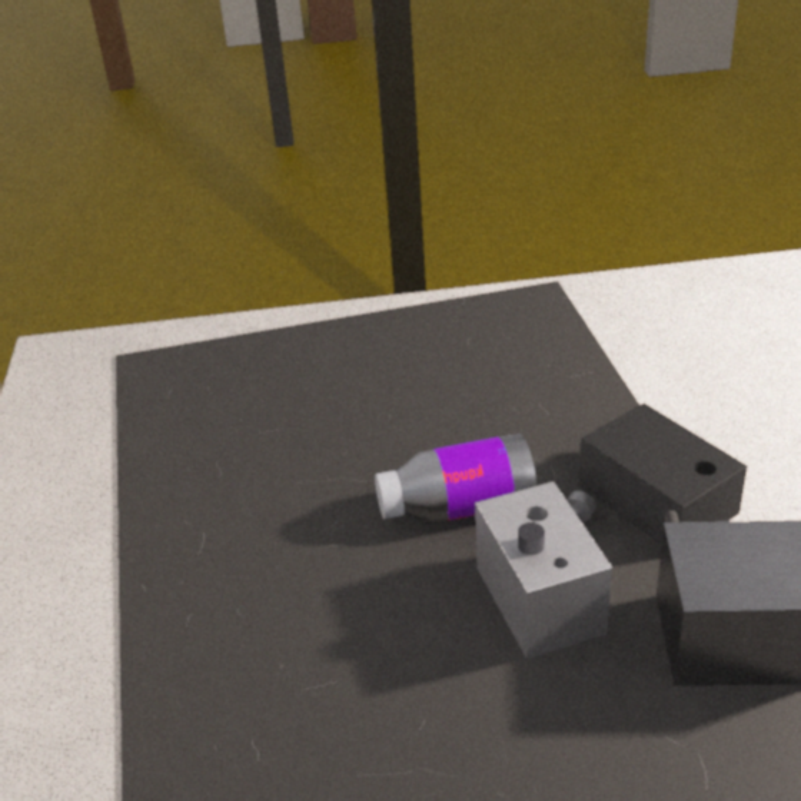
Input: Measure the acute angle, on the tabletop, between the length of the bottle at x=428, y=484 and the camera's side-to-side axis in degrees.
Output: 12
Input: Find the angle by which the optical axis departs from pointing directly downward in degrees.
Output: 53
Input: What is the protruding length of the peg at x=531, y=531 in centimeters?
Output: 1.1
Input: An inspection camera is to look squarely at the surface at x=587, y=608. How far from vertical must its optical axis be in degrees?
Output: 90
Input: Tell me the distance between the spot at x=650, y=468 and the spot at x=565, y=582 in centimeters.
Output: 12.8
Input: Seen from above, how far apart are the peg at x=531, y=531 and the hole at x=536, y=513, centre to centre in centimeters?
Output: 2.7
